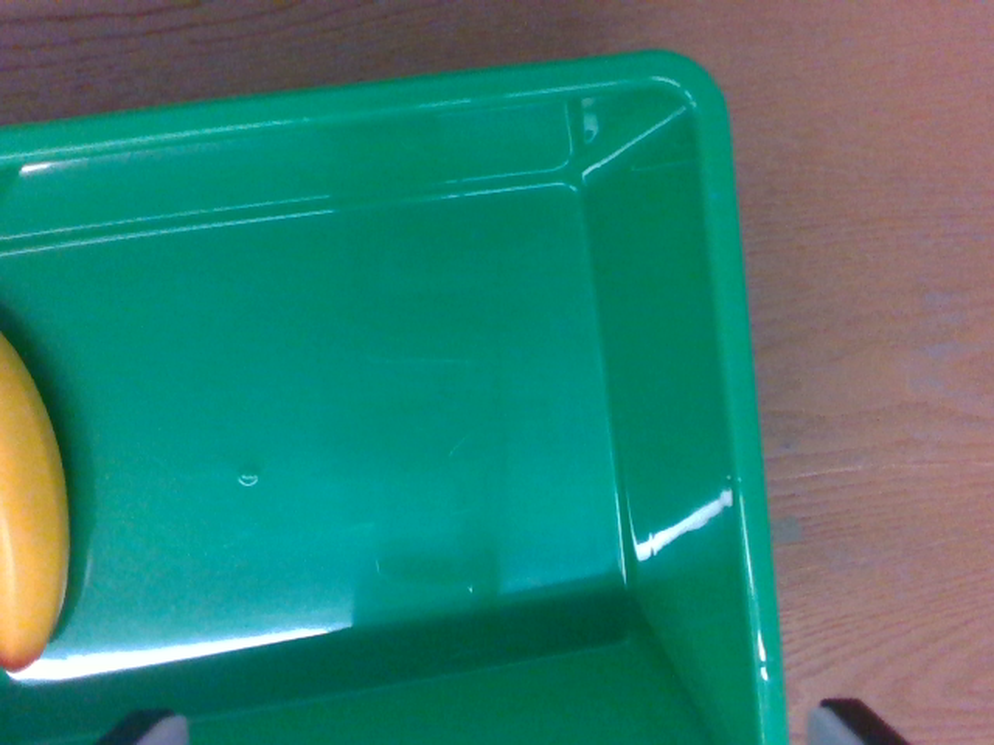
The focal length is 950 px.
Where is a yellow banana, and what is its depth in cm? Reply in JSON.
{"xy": [33, 481], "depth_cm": 40.4}
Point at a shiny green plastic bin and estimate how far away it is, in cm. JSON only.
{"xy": [389, 356], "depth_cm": 44.0}
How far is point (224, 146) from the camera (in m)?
0.300
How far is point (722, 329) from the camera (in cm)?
31.3
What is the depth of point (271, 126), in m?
0.292
